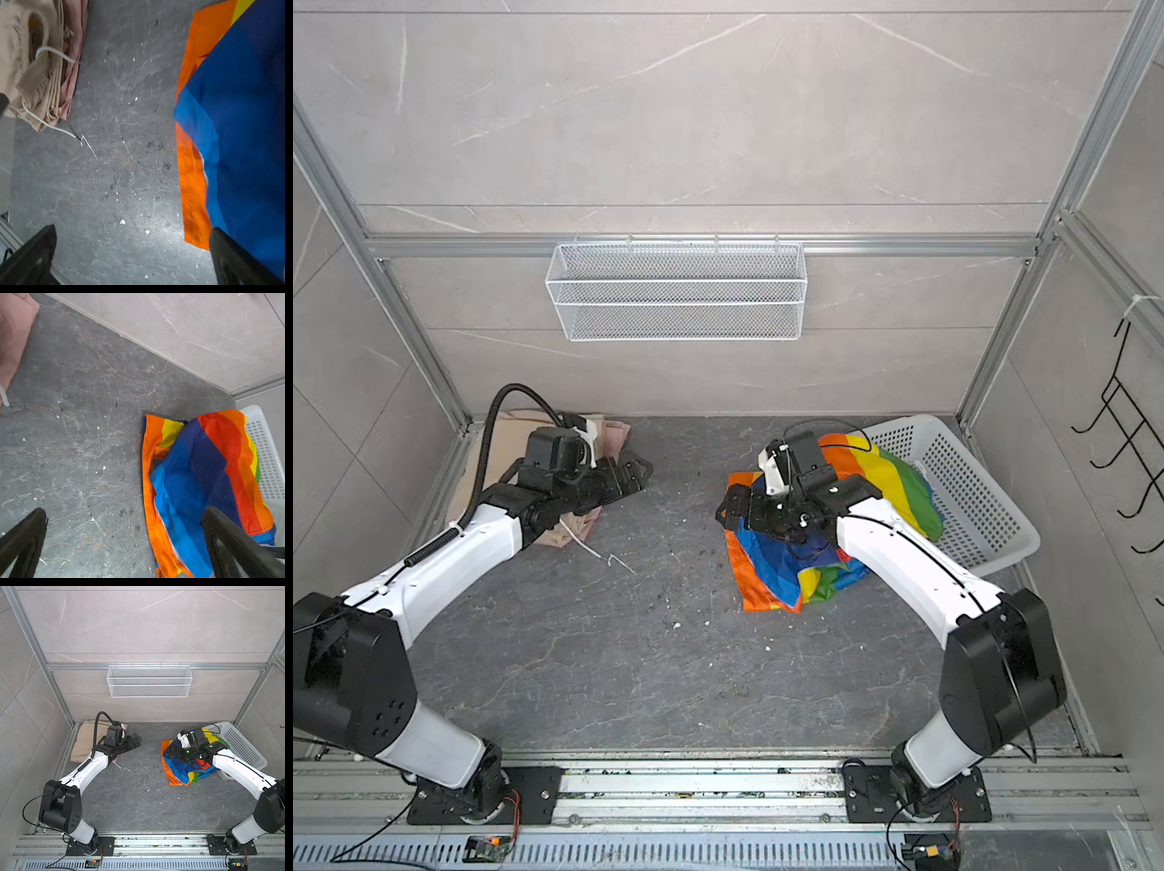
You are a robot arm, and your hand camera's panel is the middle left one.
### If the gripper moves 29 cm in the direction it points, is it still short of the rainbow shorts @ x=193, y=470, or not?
No

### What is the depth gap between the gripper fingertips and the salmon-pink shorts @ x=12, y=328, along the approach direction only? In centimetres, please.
Around 20.4 cm to go.

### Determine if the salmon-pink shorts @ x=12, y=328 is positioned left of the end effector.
Yes

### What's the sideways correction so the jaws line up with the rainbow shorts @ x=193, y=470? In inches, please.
Maybe 5.9 in right.

